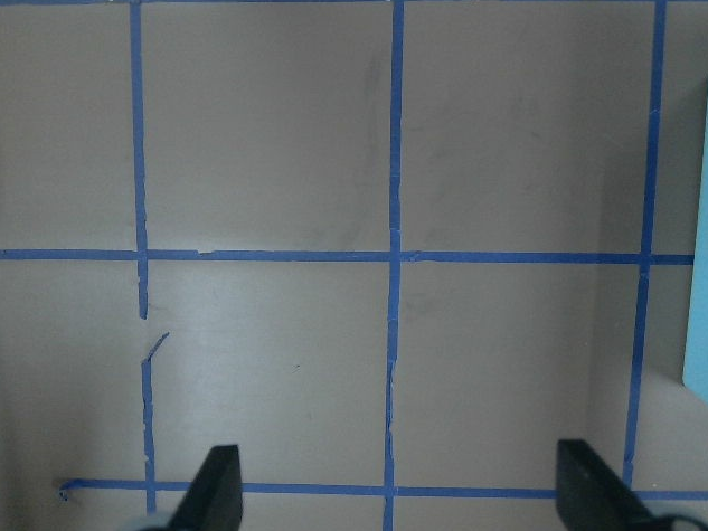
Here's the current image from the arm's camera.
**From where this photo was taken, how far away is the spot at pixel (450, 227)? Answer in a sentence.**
The distance from the camera to the spot at pixel (450, 227) comes out to 49.8 cm.

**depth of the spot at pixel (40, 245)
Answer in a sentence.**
By my estimate, the spot at pixel (40, 245) is 51.3 cm from the camera.

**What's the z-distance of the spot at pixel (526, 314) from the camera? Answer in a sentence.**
Relative to the camera, the spot at pixel (526, 314) sits at a depth of 50.5 cm.

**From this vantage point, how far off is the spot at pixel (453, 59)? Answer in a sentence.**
The distance between the lens and the spot at pixel (453, 59) is 47.9 cm.

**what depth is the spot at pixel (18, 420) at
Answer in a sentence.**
Seen from the camera, the spot at pixel (18, 420) lies at a depth of 53.6 cm.

